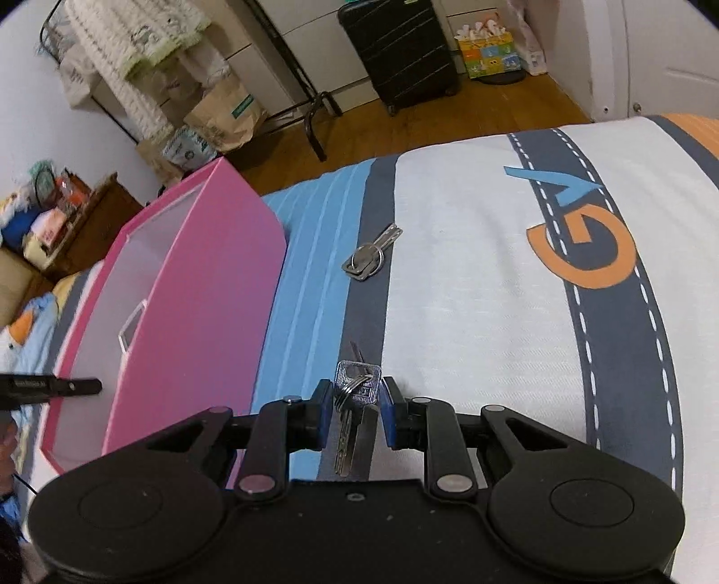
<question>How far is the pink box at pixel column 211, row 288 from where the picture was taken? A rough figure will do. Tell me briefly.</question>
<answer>22 centimeters.</answer>
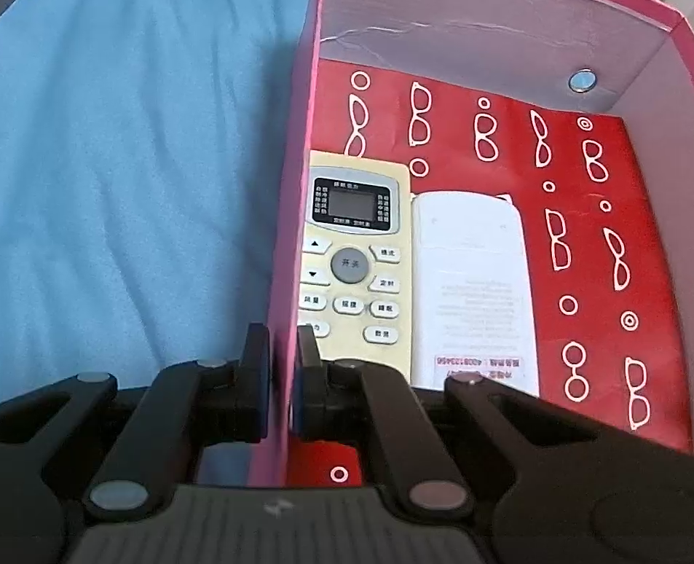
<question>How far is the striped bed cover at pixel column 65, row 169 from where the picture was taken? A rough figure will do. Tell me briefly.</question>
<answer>22 centimeters.</answer>
